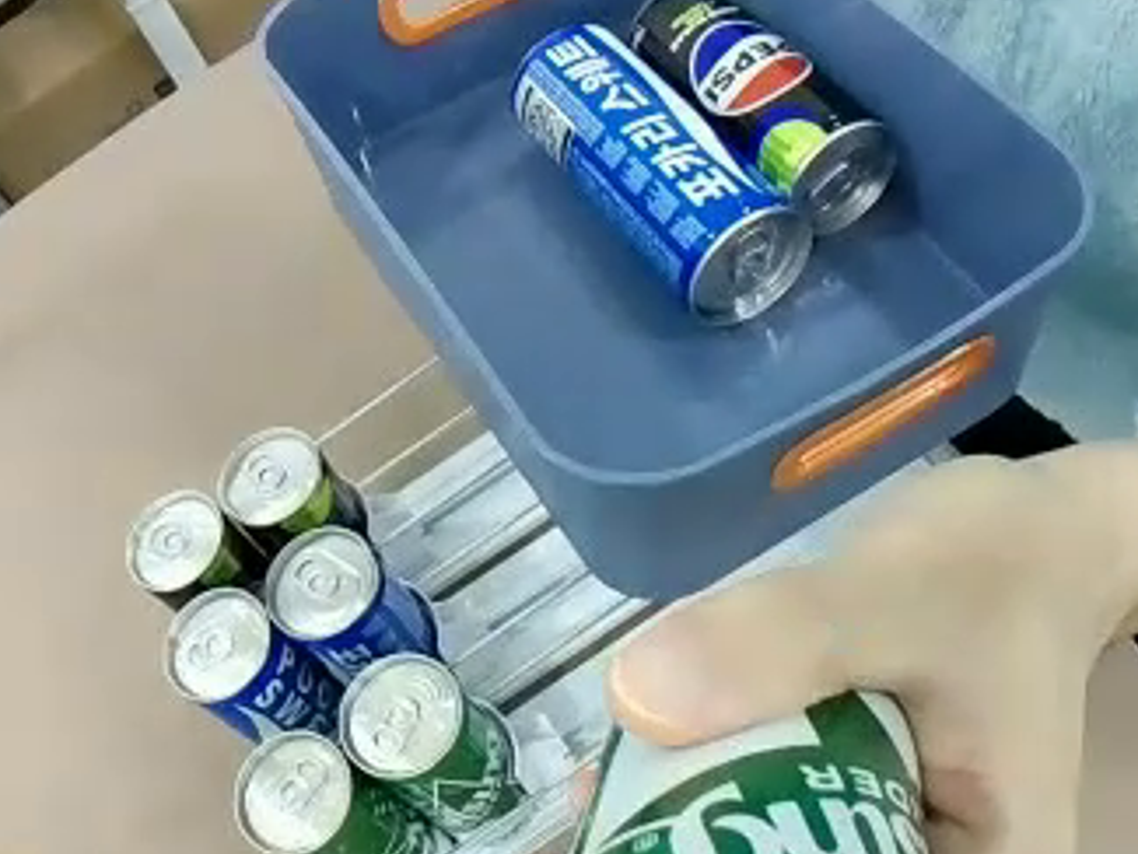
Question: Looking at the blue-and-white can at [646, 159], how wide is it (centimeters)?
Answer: I'd estimate 5 centimeters.

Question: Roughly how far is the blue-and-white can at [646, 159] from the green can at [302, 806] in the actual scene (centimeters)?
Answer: I'd say 28 centimeters.

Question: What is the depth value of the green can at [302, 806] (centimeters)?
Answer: I'd say 48 centimeters.

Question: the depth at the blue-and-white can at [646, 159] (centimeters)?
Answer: 42 centimeters.

